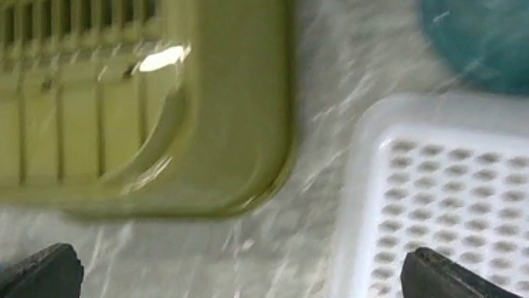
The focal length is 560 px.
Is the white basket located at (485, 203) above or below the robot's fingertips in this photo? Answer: above
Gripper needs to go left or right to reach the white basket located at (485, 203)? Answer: right
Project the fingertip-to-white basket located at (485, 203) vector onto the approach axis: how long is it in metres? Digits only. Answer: 0.111
